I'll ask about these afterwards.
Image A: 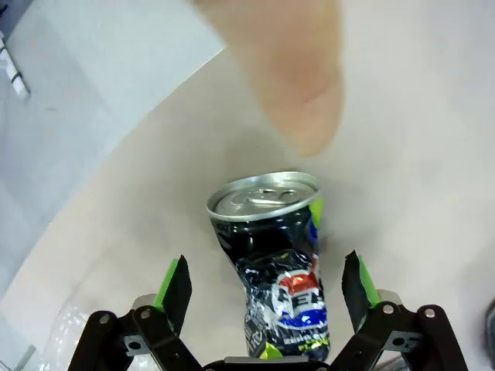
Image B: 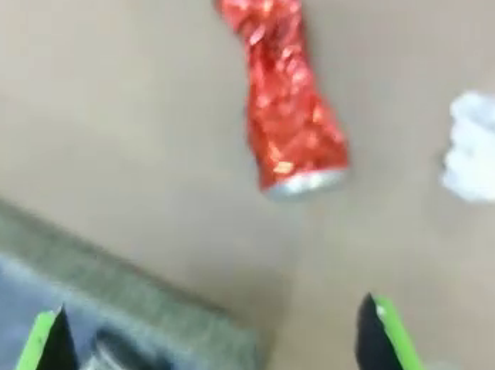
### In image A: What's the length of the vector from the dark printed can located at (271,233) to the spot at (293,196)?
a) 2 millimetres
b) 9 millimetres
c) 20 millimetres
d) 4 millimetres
c) 20 millimetres

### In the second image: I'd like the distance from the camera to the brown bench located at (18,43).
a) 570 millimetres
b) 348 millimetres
b) 348 millimetres

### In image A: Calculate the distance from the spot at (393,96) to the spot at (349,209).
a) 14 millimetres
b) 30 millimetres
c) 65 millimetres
c) 65 millimetres

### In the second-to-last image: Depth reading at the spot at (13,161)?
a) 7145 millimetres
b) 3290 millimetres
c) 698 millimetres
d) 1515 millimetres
c) 698 millimetres

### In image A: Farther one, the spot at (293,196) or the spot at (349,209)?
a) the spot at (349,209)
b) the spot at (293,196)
a) the spot at (349,209)

